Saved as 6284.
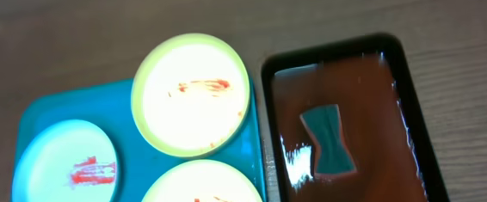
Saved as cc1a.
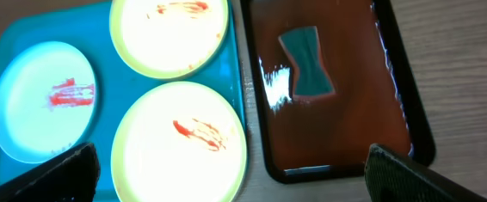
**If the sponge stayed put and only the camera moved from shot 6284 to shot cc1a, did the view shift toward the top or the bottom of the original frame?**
The bottom

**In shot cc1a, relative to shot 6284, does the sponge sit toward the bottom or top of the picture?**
Top

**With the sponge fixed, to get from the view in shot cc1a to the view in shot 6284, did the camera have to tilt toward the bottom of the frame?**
No

